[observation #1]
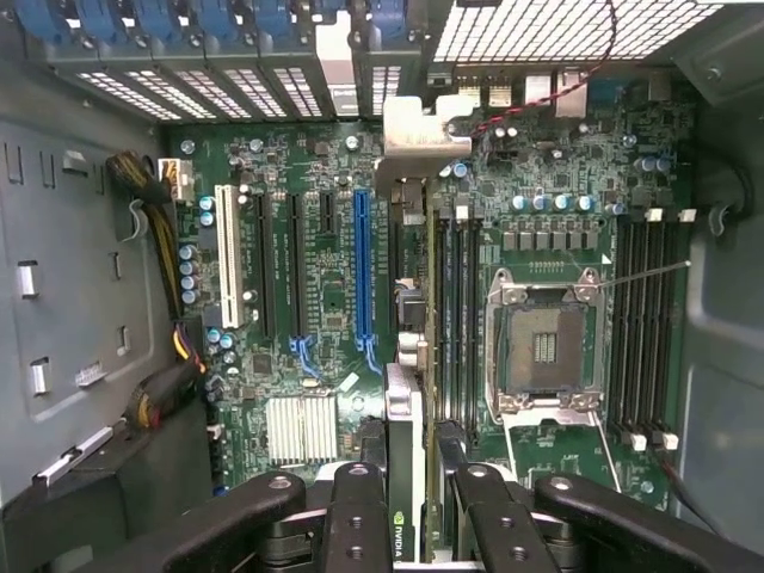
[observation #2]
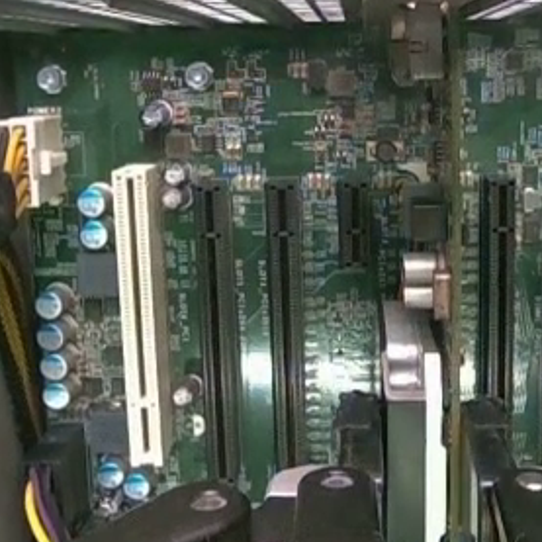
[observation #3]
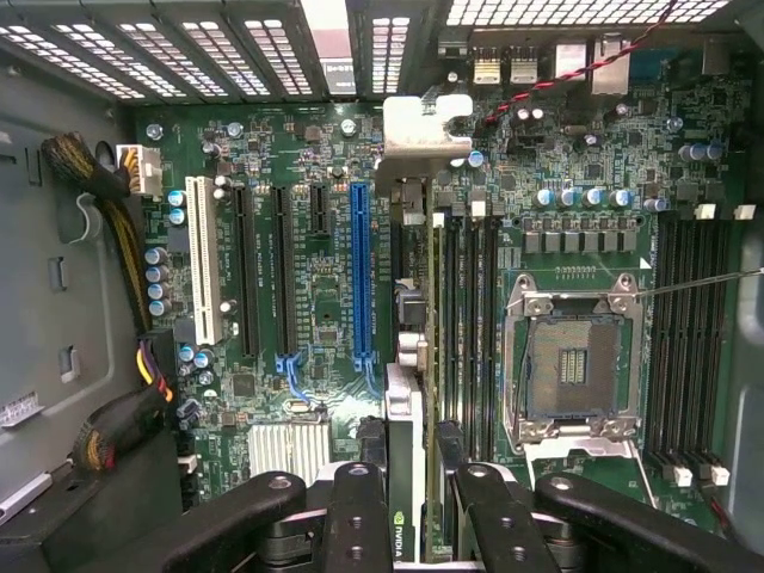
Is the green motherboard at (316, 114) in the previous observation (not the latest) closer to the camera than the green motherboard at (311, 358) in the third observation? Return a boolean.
true
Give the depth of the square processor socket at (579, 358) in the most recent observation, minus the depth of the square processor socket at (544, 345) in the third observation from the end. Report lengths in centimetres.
-4.3
